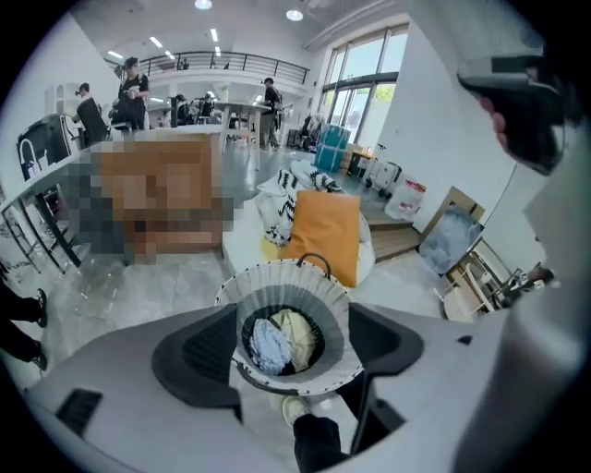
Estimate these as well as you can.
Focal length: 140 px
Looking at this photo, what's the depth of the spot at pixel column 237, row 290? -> 43.6 cm
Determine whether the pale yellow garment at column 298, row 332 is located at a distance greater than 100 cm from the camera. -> No
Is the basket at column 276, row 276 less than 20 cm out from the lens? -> No
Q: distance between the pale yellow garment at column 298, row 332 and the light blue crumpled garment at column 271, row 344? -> 13.0 cm
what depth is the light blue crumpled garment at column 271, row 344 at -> 50.1 cm
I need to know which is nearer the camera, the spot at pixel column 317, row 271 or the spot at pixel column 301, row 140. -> The spot at pixel column 317, row 271
